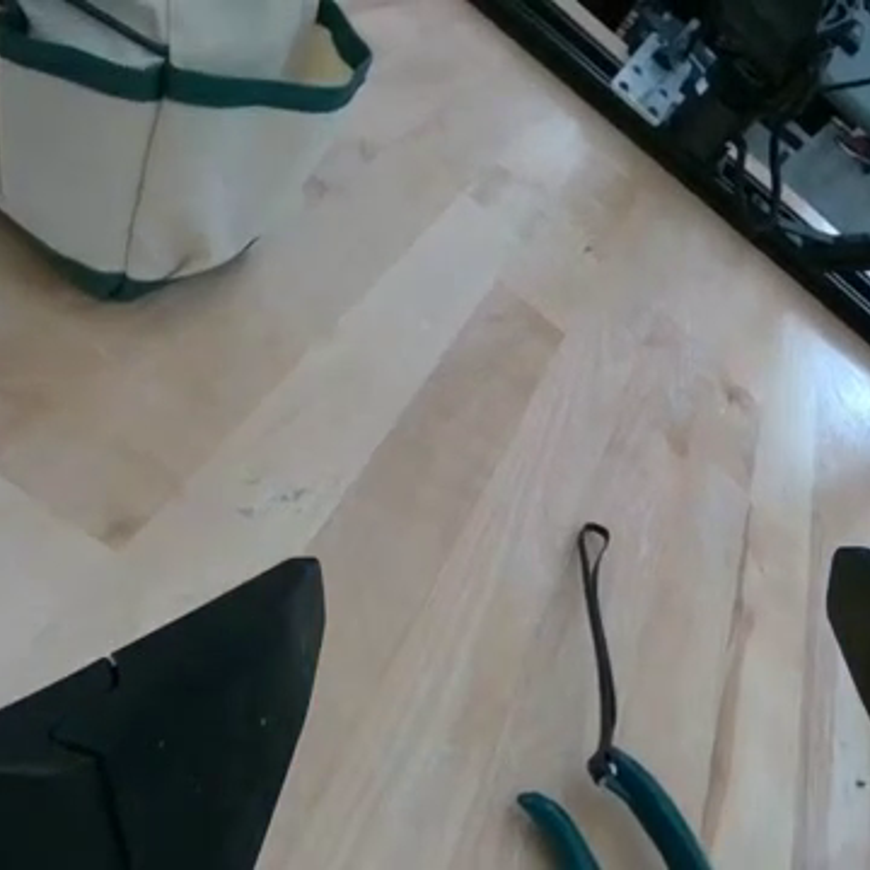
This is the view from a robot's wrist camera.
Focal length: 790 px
In gripper coordinates, the offset from the fingertips to the bag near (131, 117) is 0.114 metres left, 0.067 metres up and 0.140 metres forward.
